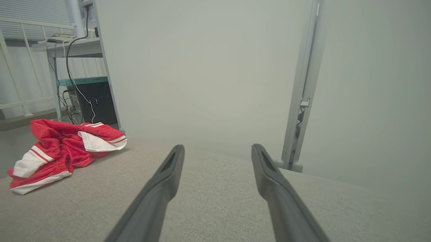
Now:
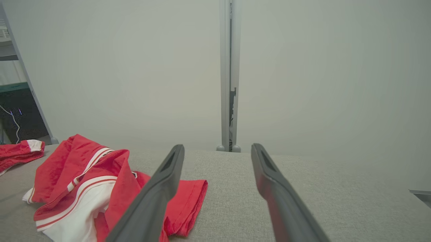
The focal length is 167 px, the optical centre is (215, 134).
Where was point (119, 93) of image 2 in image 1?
[183, 94]
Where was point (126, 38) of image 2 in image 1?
[198, 42]
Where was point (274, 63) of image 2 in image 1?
[365, 73]
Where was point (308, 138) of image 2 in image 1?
[397, 170]
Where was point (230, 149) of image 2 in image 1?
[290, 165]
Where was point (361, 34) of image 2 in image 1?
out of view
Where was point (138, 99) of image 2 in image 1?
[200, 102]
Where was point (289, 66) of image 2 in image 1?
[385, 78]
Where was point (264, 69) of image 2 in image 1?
[350, 80]
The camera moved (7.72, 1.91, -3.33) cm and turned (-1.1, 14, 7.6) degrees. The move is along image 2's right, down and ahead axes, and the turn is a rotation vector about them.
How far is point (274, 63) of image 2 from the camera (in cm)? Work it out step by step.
In image 1: (365, 73)
Lens distortion: too large to triangulate
Estimated depth ≈ 60.6 cm
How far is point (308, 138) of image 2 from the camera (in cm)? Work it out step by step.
In image 1: (397, 170)
Lens distortion: too large to triangulate
Estimated depth ≈ 69.6 cm
